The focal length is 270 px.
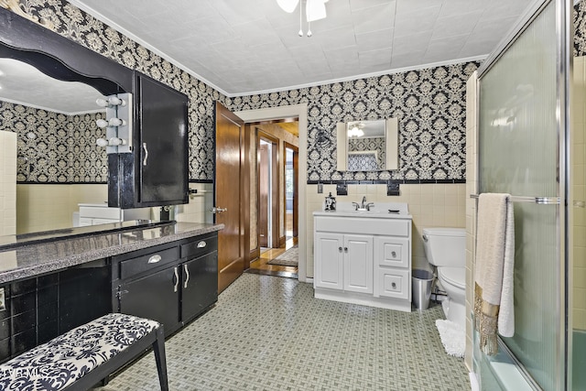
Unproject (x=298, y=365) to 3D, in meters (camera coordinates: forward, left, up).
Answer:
(1.72, -0.03, -1.10)

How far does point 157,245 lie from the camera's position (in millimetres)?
1839

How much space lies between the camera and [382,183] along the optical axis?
9.92ft

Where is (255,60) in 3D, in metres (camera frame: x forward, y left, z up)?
(2.69, 0.38, 1.36)

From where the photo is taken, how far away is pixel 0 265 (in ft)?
3.59

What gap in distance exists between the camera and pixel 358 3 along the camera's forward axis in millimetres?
1851

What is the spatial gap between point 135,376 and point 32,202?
115cm

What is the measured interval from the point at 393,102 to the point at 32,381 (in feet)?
10.9

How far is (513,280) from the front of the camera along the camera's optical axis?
3.56 ft

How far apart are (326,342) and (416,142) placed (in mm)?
2195

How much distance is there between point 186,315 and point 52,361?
3.76ft

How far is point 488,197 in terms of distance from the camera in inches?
48.9

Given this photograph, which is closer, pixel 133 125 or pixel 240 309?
pixel 133 125

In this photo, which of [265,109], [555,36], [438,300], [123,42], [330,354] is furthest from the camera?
[265,109]

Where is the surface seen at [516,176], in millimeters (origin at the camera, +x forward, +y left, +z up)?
(1157, -975, 84)

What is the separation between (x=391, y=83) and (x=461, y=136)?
0.94 metres

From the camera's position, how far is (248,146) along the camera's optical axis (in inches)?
150

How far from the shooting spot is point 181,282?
2.08 metres

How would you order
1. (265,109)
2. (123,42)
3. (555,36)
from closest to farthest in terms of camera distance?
(555,36), (123,42), (265,109)

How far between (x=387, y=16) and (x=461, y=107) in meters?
1.34

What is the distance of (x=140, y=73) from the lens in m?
2.12

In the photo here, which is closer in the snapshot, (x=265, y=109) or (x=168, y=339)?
(x=168, y=339)
